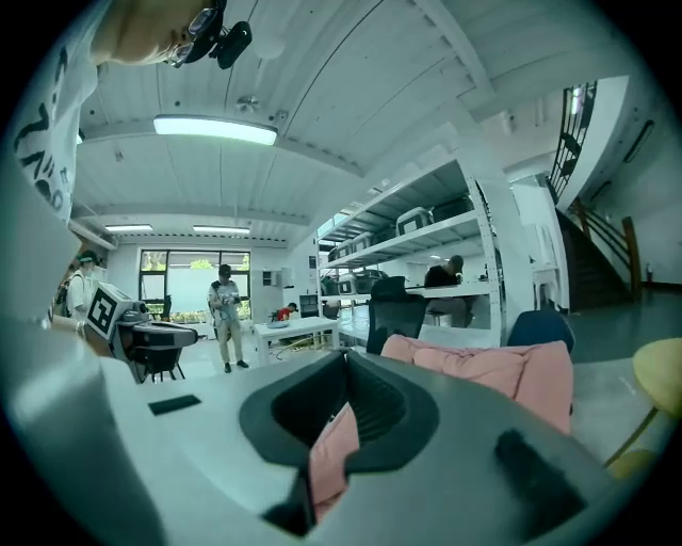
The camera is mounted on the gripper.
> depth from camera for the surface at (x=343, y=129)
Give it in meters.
1.51 m.
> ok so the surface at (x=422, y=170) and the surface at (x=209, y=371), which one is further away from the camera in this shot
The surface at (x=209, y=371).
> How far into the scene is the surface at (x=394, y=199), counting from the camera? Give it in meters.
1.36 m.
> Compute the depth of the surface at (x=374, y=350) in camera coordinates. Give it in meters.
1.15 m.
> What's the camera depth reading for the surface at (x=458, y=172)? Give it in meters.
0.93 m.
